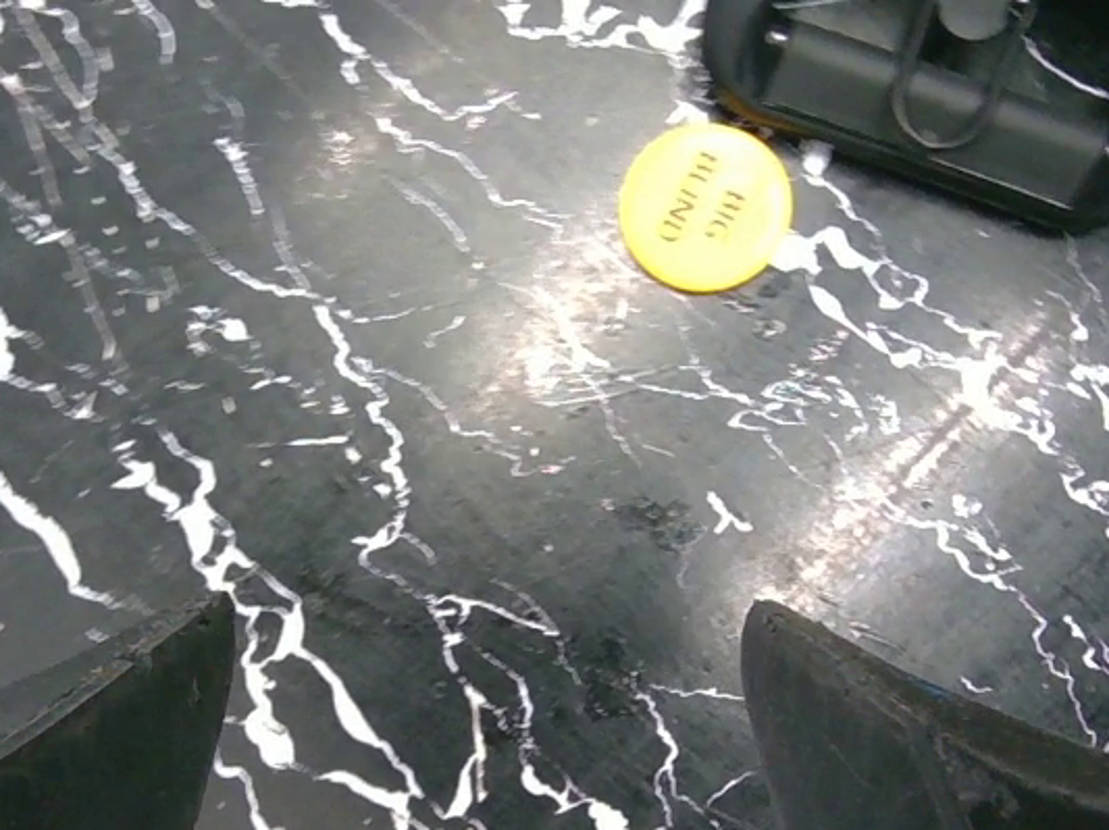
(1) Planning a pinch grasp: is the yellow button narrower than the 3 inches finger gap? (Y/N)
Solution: Y.
